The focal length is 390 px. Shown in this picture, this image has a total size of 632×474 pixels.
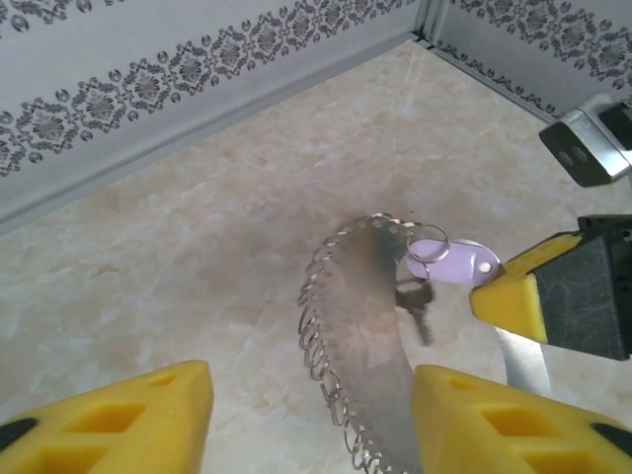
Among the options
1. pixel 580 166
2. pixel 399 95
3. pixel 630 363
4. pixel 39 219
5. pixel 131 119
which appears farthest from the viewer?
pixel 399 95

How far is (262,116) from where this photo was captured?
554mm

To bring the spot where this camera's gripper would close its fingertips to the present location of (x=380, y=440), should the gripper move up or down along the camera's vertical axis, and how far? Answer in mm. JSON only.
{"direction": "down", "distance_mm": 81}

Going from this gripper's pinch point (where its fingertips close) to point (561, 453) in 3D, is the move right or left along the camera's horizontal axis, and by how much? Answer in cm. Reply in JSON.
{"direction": "right", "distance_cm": 3.8}

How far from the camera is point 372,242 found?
0.227m

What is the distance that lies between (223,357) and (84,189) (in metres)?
0.287

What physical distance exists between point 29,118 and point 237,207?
24.1 cm

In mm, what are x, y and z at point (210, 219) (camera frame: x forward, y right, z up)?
(453, -115, 24)

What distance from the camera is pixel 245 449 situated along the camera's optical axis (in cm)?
32.4

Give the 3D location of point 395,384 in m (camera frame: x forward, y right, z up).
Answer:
(0.223, 0.050, -0.083)

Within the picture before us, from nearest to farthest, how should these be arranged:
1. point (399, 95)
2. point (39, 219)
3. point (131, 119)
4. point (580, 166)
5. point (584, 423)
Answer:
point (584, 423) → point (580, 166) → point (39, 219) → point (131, 119) → point (399, 95)

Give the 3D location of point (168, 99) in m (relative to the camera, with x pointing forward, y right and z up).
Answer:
(0.504, -0.184, 0.184)

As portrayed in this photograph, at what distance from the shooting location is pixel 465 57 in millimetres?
705

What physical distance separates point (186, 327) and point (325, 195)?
221mm

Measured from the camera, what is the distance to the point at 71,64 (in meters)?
0.406

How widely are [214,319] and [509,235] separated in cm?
34.3

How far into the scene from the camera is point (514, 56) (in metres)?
0.634

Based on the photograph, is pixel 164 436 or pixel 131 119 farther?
pixel 131 119

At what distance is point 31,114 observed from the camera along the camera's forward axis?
412 millimetres

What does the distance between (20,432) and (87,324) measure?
0.368 metres

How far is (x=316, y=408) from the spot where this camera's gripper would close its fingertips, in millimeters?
275

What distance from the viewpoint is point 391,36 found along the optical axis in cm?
68.8

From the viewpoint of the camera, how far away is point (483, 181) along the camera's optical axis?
0.494m

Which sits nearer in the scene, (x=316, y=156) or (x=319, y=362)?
(x=319, y=362)

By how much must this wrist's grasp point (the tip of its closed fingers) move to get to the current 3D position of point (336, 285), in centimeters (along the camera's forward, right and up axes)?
(13.7, 1.5, 0.7)

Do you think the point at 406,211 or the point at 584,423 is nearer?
the point at 584,423

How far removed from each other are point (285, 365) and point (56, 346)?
221 millimetres
